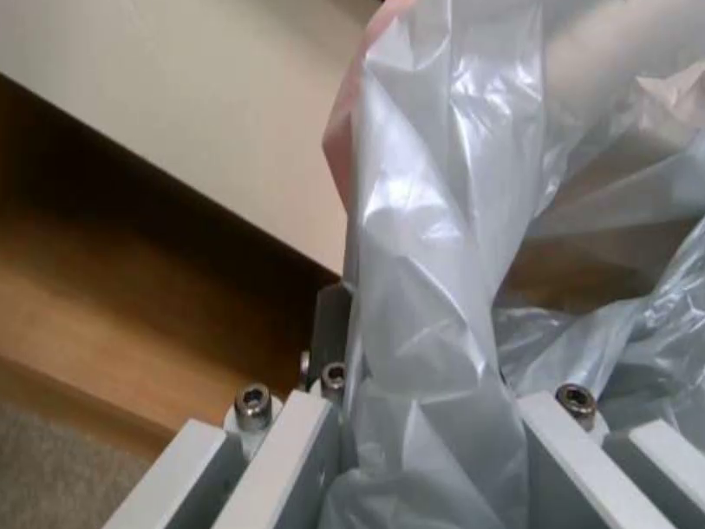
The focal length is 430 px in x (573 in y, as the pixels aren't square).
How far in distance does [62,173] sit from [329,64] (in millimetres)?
450

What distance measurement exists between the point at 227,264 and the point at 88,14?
367mm

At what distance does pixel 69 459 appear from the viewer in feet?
1.36

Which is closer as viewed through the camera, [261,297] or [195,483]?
[195,483]

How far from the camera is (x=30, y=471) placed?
393 mm

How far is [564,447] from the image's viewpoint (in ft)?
0.26

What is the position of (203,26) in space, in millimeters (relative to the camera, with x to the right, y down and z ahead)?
(-86, -103, 244)

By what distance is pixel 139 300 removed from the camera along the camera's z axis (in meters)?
0.48

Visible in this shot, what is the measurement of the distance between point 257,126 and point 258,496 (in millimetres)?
226

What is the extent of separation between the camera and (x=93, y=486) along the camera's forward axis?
1.356 feet

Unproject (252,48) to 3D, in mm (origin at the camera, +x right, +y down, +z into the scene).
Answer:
(-59, -95, 249)

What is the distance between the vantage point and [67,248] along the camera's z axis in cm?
47.0

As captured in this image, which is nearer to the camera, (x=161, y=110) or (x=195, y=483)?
(x=195, y=483)

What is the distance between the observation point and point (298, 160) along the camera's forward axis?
279 mm

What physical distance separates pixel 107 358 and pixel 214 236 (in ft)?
0.72

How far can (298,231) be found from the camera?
302 mm

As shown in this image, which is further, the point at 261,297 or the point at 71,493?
the point at 261,297

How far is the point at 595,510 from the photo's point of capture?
6.7cm

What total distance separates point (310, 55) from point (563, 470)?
0.726 ft

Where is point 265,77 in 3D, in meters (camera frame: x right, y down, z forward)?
(-0.052, -0.085, 0.256)

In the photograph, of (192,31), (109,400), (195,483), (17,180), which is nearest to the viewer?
(195,483)

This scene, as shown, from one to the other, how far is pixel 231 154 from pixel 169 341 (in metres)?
0.26

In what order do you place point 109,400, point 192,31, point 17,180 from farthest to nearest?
point 17,180 > point 109,400 > point 192,31
